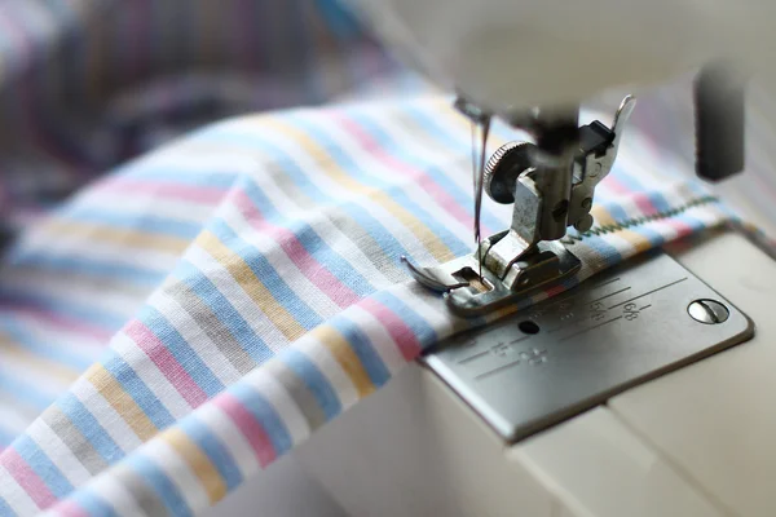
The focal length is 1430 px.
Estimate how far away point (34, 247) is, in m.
0.337
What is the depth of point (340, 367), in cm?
23.4
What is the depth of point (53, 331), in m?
0.318
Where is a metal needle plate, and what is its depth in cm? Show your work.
Pixel: (585, 345)
Endpoints: (453, 389), (727, 301)
Size in the image = sqrt((727 - 453)^2 + (389 - 301)^2) = 288 px
Real size: about 4.8 cm
Distance = focal length * real size / size in the image = 1430 * 4.8 / 288 = 23.8 cm
